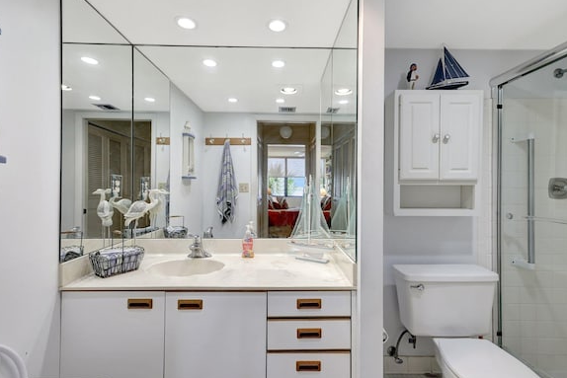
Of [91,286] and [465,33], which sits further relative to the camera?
[465,33]

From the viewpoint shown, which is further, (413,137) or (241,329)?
(413,137)

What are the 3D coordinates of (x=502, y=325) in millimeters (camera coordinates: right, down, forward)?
(1570, 979, 1953)

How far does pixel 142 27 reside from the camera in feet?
5.43

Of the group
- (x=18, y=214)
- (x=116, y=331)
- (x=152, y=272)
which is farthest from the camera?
(x=152, y=272)

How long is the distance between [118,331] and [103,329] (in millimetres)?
72

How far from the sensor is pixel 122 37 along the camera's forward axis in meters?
1.77

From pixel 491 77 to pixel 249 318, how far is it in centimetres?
235

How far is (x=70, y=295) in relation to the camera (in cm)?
134

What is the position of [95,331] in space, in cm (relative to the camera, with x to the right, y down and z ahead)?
(-90, 68, 133)

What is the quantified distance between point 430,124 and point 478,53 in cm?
80

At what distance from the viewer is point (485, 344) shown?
1576 mm

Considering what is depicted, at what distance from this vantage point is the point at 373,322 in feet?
4.15

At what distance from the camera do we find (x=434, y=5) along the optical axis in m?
1.56

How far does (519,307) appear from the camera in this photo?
6.23ft

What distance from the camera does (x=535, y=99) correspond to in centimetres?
180

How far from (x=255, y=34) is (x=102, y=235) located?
1527 mm

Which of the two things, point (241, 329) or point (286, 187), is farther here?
point (286, 187)

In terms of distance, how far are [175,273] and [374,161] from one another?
4.59 feet

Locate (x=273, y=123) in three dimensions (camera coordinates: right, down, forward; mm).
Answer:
(-74, -471, 1992)

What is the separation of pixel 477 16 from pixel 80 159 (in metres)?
2.44

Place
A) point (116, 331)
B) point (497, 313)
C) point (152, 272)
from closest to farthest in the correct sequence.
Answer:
point (116, 331), point (152, 272), point (497, 313)

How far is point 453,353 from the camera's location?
4.88ft
